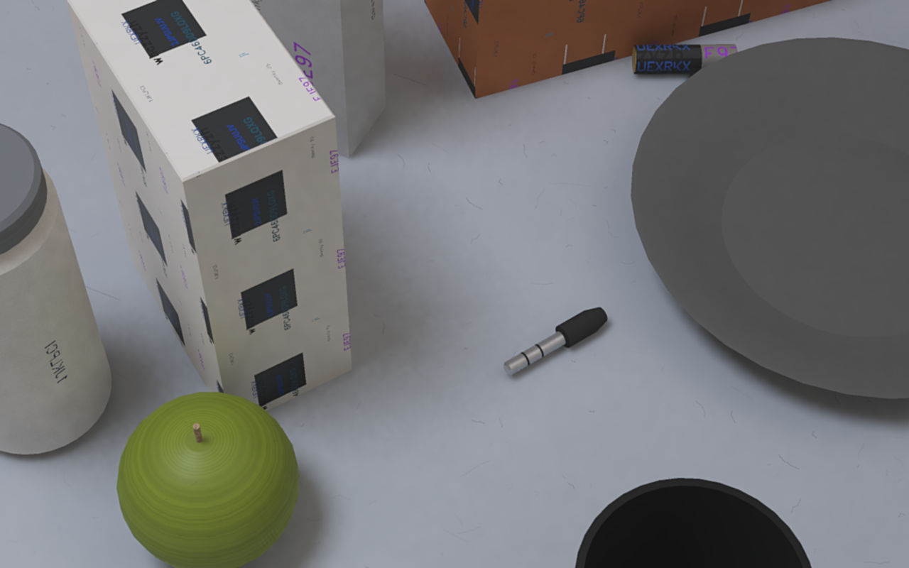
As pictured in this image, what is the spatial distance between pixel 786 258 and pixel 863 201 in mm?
52

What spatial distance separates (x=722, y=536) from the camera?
552mm

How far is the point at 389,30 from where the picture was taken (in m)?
0.789

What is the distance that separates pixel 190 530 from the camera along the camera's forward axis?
0.572 meters

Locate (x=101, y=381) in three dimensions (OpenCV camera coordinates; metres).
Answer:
(-0.144, 0.040, 0.640)

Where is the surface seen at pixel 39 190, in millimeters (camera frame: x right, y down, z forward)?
(-144, -32, 544)

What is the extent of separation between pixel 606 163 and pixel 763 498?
0.185 meters

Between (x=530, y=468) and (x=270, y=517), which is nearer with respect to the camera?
(x=270, y=517)

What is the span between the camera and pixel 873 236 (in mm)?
714

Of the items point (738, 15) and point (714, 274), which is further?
point (738, 15)

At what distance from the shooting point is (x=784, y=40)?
0.755 meters

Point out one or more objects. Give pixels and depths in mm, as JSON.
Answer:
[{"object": "box", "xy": [224, 188], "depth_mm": 534}]

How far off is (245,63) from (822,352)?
11.03 inches

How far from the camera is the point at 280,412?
65.9 centimetres

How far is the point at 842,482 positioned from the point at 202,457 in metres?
0.262

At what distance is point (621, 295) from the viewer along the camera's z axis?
0.697m

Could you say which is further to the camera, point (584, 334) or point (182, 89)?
point (584, 334)

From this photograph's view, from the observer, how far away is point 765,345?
0.661 m
